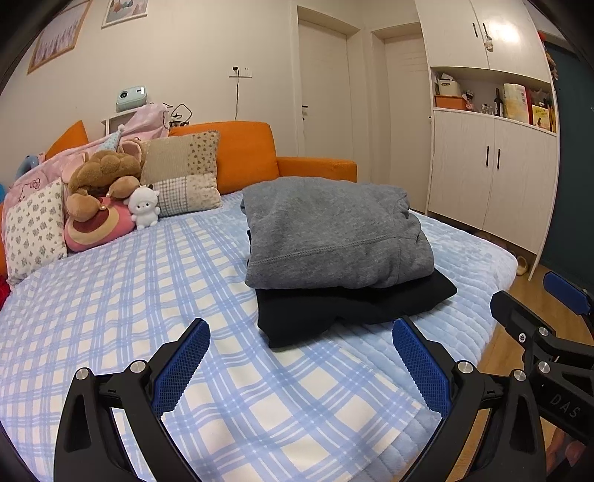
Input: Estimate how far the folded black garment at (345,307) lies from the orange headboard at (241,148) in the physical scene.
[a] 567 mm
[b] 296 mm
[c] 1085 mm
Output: [c] 1085 mm
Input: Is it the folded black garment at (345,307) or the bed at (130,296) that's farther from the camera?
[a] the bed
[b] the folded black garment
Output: [a] the bed
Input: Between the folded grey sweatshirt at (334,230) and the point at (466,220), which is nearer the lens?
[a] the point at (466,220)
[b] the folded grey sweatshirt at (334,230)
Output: [b] the folded grey sweatshirt at (334,230)
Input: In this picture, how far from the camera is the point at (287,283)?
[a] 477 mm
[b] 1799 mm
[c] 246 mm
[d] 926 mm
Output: [c] 246 mm
